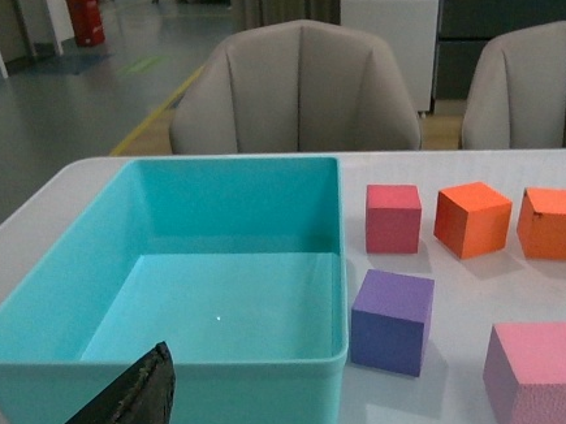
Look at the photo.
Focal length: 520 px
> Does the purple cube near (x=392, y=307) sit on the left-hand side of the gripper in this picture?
No
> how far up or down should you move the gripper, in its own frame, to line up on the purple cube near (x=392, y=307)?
The gripper's vertical error to the purple cube near (x=392, y=307), expressed in its own frame, is 185 mm down.
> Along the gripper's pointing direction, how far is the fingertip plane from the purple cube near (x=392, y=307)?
Close to 243 mm.
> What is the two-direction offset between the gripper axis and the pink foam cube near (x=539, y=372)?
Roughly 136 mm to the right and 187 mm down.
